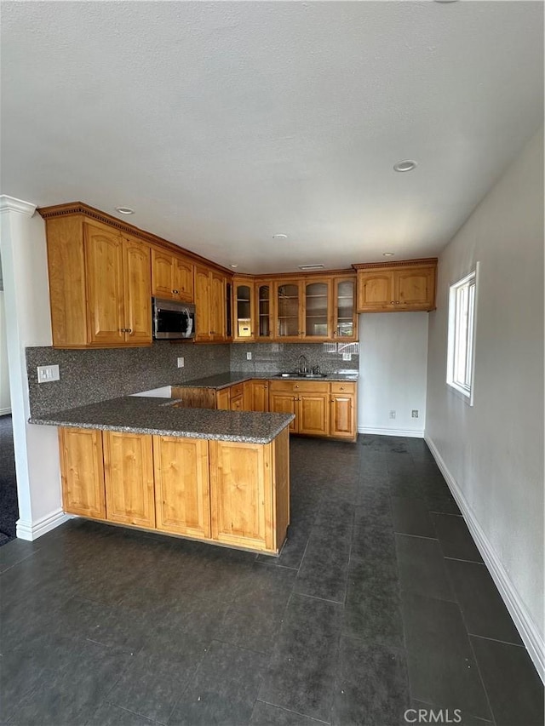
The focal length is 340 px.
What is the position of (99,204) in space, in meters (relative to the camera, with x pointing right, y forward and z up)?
(-1.22, 2.36, 1.11)

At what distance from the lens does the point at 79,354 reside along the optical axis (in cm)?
276

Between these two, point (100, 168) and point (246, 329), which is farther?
point (246, 329)

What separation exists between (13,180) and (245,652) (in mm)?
2824

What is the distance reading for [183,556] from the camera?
223cm

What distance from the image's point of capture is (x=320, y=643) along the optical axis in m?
1.59

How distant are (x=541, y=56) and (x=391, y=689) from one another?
2435 mm

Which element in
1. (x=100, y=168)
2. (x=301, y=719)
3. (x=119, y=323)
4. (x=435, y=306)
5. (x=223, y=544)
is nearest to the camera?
(x=301, y=719)

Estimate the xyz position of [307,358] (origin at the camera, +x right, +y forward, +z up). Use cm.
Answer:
(55, 518, 7)

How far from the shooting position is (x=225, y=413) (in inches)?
101

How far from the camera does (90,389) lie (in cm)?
286

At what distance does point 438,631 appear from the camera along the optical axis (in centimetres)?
165

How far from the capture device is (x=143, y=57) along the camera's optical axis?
3.71 feet

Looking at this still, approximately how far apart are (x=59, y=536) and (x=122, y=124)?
268 cm

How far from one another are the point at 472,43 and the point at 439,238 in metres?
2.34

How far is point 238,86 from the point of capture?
4.13 feet

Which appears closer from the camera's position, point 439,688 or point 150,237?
point 439,688

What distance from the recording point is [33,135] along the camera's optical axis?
1.55 meters

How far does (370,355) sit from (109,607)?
162 inches

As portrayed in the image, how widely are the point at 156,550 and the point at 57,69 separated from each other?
101 inches

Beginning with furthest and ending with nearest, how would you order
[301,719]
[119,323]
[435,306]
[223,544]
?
[435,306] > [119,323] > [223,544] > [301,719]

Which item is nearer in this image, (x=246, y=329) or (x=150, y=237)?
(x=150, y=237)

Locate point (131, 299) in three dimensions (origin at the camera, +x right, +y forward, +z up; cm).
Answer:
(-119, 283, 54)
